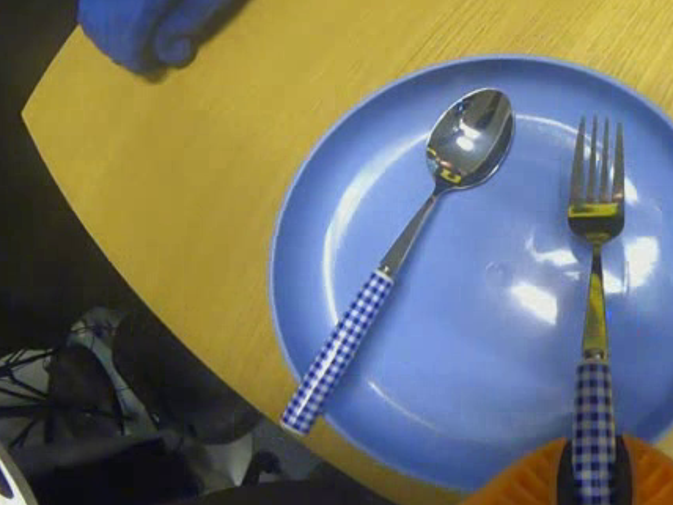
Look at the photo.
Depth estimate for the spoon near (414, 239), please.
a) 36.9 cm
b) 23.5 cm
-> b
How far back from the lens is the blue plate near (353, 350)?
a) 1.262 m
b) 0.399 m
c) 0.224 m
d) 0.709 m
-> c
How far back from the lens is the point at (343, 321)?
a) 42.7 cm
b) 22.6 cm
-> b
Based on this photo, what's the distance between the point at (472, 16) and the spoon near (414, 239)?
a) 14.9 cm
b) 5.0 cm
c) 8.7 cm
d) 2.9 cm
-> a
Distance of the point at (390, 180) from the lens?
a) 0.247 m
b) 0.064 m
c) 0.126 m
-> a
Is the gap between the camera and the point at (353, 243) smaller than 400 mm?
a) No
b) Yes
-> b
